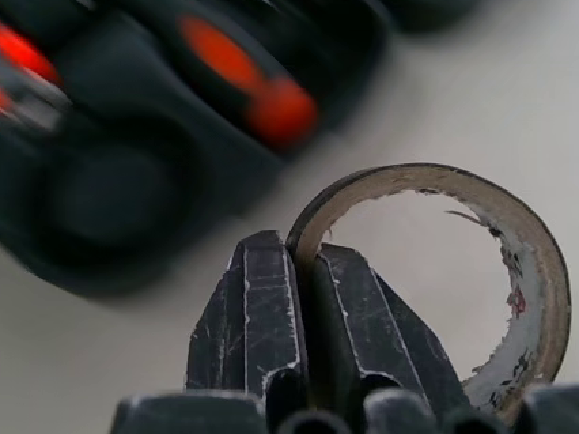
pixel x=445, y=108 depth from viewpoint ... 21 centimeters
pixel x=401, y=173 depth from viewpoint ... 10 centimeters
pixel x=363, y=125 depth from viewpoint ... 20 centimeters
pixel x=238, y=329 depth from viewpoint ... 7 centimeters
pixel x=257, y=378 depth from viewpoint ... 6 centimeters
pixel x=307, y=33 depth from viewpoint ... 20 centimeters
